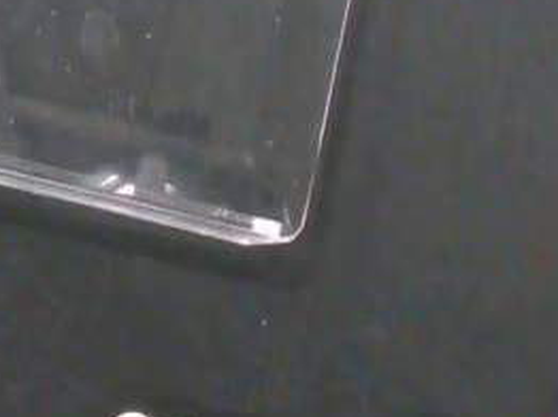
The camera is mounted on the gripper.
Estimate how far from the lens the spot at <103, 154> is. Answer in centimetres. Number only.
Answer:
32.1
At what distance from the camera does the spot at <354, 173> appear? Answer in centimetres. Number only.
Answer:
33.0
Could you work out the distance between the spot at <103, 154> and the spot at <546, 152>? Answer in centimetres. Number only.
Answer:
11.4
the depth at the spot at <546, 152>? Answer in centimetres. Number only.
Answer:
33.9
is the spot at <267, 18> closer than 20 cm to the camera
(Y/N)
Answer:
N.
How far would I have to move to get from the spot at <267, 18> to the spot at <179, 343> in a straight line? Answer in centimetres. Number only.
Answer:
8.9
